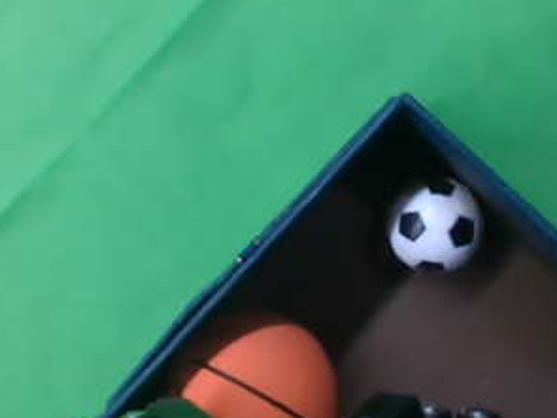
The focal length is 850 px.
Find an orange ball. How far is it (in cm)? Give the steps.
Position in the image: (257, 347)
Edge pixels: (174, 383), (334, 370)
Size in the image = sqrt((334 - 174)**2 + (383 - 370)**2) = 161 px
Actual size ~ 5.5 cm
Distance from the camera = focal length * actual size / size in the image = 850 * 5.5 / 161 = 29.0 cm
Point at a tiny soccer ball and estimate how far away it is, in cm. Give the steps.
Position in the image: (437, 214)
Edge pixels: (389, 226), (482, 226)
Size in the image = 482 - 389 = 93 px
Actual size ~ 3.2 cm
Distance from the camera = focal length * actual size / size in the image = 850 * 3.2 / 93 = 29.2 cm
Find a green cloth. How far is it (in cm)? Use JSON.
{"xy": [51, 44], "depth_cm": 34.3}
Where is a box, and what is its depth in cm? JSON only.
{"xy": [516, 337], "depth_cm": 32.6}
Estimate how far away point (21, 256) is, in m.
0.34
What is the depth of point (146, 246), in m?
0.34
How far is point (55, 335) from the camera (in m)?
0.34
